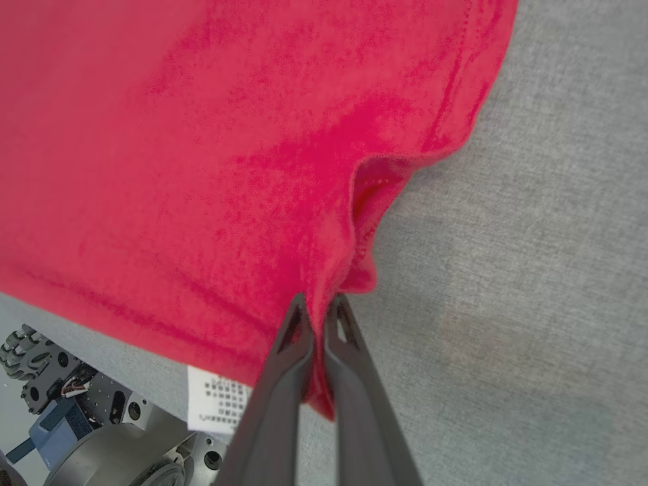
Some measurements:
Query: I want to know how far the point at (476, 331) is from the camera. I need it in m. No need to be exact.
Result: 0.12 m
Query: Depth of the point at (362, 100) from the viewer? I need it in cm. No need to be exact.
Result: 13 cm
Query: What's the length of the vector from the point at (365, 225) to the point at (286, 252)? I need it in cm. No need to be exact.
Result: 3 cm
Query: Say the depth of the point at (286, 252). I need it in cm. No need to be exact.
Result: 13 cm
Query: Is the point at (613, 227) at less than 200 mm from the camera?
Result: yep
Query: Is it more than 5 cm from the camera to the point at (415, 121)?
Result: yep
